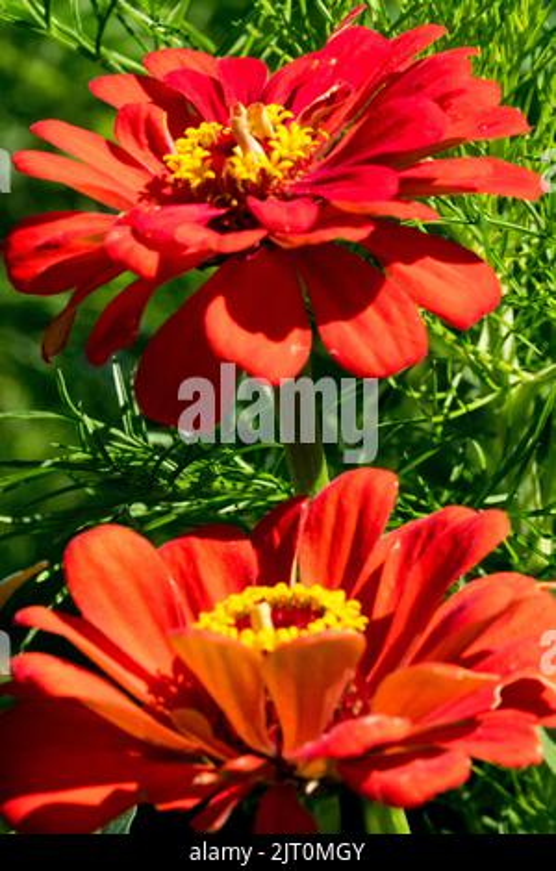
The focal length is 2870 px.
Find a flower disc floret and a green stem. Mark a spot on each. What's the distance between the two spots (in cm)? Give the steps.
Flower disc floret: at (282, 614), depth: about 43.7 cm
Green stem: at (306, 453), depth: about 45.8 cm
Offset in the image plane: about 2.5 cm
Depth offset = 45.8 - 43.7 = 2.1 cm
Straight-line distance = sqrt(offset in the image plane^2 + depth offset^2) = sqrt(2.5^2 + 2.1^2) = 3.3 cm
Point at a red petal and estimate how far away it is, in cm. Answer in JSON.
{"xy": [93, 697], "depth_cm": 39.2}
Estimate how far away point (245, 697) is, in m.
0.397
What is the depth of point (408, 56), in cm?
46.9
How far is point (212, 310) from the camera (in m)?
0.442
